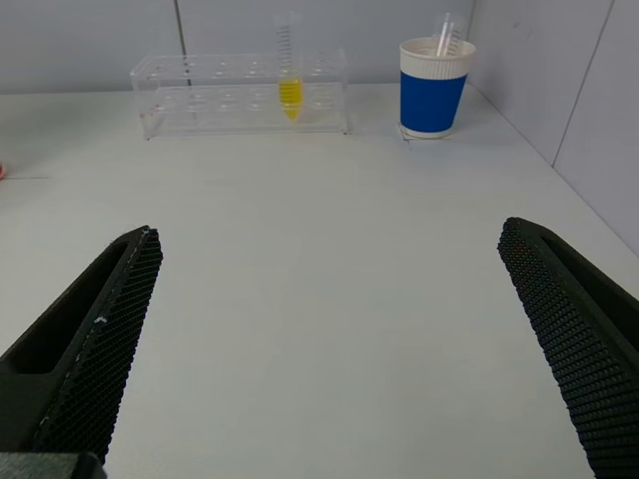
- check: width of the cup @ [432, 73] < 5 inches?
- yes
